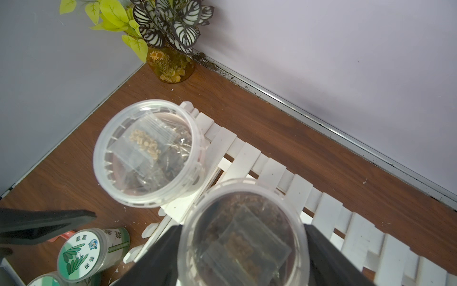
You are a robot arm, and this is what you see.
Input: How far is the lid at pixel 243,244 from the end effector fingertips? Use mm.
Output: 13
